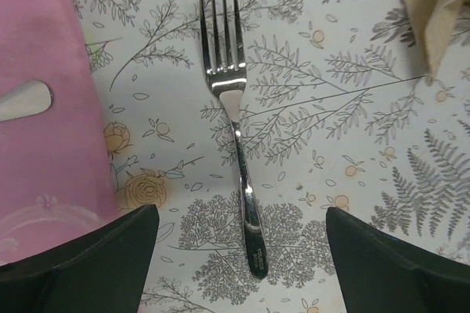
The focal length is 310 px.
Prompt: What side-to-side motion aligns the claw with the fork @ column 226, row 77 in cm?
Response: 1.0 cm to the left

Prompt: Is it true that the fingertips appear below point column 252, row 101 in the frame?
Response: yes

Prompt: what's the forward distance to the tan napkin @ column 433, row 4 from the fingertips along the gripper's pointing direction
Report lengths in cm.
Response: 13.8 cm

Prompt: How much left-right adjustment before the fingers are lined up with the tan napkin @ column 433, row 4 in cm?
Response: 12.7 cm to the right

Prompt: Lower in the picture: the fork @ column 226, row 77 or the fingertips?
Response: the fingertips

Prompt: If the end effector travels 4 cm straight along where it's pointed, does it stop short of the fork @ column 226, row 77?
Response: yes

